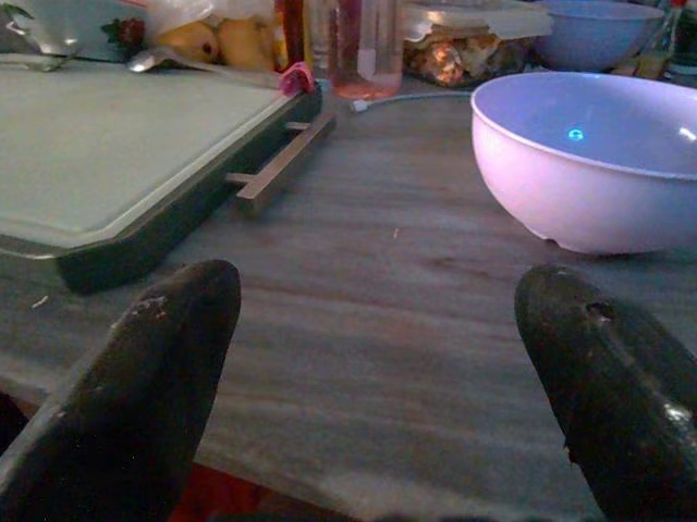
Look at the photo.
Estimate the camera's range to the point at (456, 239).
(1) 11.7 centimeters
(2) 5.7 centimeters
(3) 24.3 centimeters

3

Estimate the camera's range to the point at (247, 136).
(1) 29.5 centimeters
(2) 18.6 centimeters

1

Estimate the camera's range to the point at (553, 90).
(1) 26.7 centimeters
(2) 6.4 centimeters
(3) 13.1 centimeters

1

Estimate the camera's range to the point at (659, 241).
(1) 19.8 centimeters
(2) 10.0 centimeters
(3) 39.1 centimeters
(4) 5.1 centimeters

1

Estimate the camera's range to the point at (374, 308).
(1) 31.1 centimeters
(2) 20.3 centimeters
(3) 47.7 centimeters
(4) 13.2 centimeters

2

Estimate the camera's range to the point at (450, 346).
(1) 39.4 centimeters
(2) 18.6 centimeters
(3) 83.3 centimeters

2

